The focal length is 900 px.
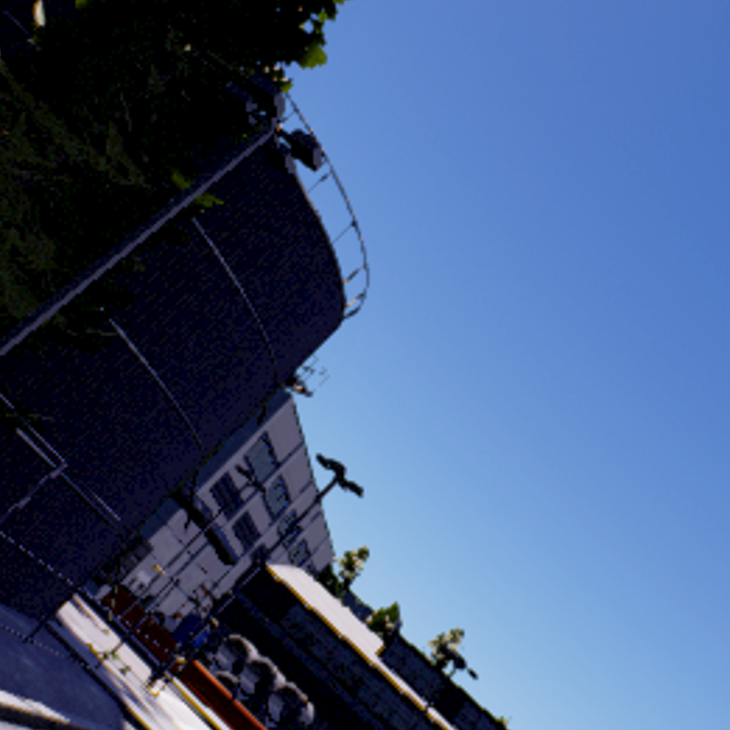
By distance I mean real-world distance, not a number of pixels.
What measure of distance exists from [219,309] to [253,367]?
292 cm

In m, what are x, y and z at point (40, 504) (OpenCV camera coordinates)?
(-7.64, 3.12, 23.34)

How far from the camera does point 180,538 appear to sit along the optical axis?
188 feet

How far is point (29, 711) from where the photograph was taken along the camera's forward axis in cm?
1576

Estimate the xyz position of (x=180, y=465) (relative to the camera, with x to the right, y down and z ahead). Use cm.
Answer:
(-512, 264, 2728)

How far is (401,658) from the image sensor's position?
6221cm

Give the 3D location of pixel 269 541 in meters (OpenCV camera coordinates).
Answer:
(-6.73, 12.80, 72.39)

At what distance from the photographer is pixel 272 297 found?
2571cm

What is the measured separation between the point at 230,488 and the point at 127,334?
1446 inches

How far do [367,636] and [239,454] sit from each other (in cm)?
1997

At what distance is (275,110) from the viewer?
55.0 feet

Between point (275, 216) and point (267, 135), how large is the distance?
7.06 metres

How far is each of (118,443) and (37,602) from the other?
16.4 ft

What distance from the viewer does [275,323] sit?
2641 cm

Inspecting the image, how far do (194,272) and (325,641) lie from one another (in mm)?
41415

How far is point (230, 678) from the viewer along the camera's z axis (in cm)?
5325

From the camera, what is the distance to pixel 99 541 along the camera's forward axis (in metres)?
26.3

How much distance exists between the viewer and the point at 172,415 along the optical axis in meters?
25.1
